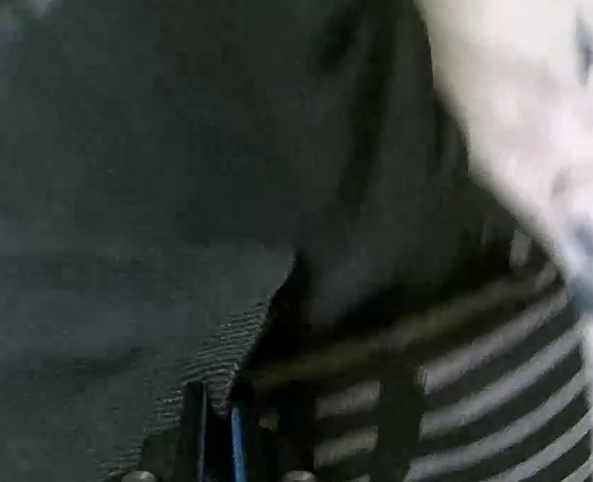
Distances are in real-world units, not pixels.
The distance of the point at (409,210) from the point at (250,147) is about 2.1 inches.
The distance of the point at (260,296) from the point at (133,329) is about 1.8 inches.
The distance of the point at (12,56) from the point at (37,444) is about 6.3 inches.
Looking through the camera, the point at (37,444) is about 5.2 inches away.
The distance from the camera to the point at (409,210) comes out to 5.3 inches.
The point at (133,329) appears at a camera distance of 5.4 inches.
